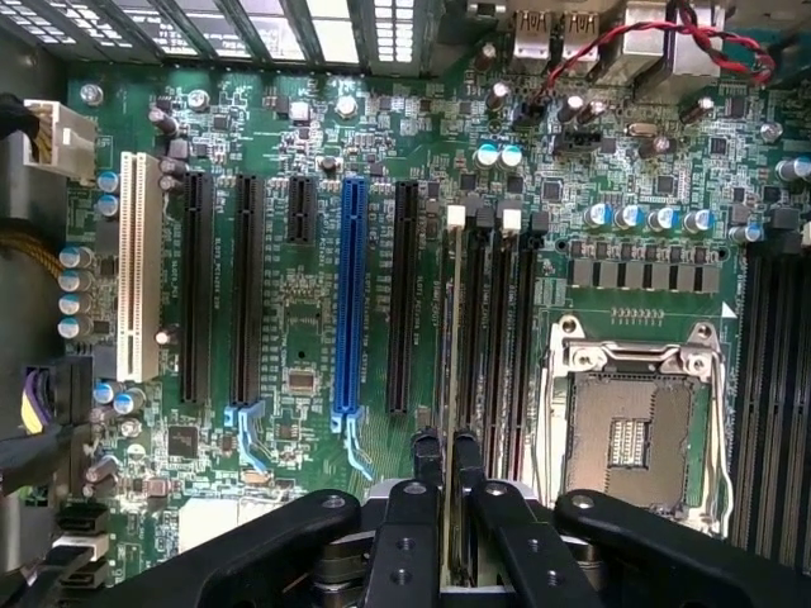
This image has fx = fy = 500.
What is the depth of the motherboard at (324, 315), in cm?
19.8
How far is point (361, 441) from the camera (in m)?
0.203
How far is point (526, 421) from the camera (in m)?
0.202
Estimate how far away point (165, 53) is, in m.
0.186
